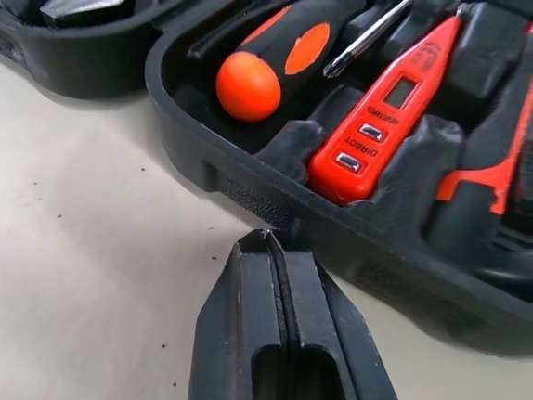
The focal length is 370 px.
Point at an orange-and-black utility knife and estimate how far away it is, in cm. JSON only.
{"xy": [278, 58], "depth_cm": 11.6}
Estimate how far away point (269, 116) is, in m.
0.122
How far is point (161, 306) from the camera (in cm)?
9.6
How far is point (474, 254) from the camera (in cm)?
8.7
